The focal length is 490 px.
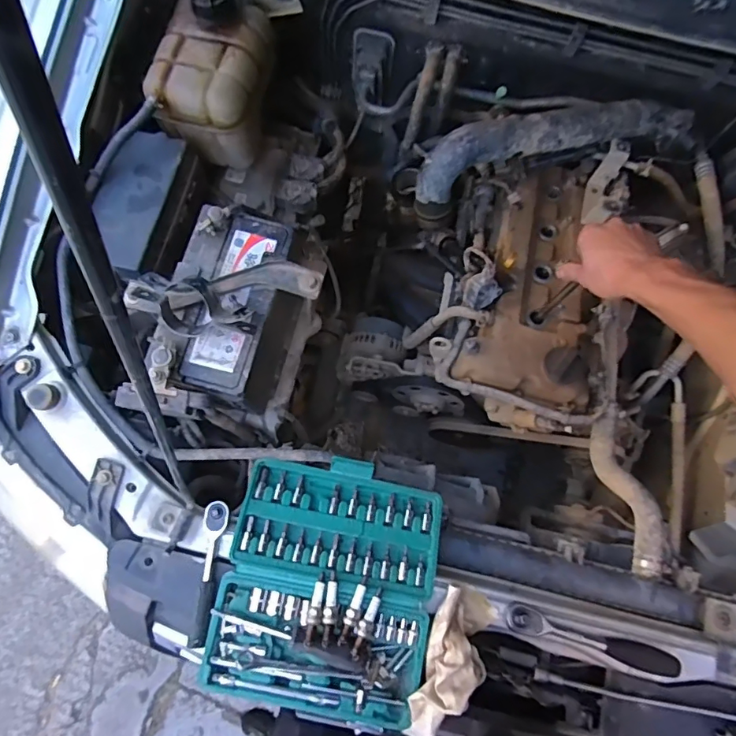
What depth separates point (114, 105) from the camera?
69.5 cm

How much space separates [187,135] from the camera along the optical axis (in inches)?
28.16

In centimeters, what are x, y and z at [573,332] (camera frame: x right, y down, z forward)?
(31.8, -5.6, 76.0)

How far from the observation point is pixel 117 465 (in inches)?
22.61

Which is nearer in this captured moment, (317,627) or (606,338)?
(317,627)

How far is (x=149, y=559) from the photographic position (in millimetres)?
576

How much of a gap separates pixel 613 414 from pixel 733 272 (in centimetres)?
52.4

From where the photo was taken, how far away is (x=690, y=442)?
96.8 cm

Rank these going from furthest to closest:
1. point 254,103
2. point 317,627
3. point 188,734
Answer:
point 188,734 > point 254,103 > point 317,627

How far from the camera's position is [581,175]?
866 mm

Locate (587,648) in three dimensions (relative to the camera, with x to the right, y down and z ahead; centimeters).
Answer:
(25.2, 32.2, 56.5)

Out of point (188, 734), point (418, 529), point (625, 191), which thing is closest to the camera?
point (418, 529)

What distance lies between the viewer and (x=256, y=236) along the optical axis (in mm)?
635

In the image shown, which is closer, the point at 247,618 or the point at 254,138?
the point at 247,618

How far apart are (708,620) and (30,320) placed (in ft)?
3.056

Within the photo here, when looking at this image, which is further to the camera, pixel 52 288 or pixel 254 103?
pixel 254 103

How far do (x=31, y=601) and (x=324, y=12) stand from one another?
1.711 metres

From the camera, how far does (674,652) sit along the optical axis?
0.575 meters

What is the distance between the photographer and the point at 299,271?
622mm

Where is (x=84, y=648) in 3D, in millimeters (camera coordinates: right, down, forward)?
(-804, 797, 1393)

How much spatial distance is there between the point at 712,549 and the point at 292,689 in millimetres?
768

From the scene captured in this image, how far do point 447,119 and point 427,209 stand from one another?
8.86 inches

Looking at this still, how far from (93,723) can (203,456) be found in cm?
125.3
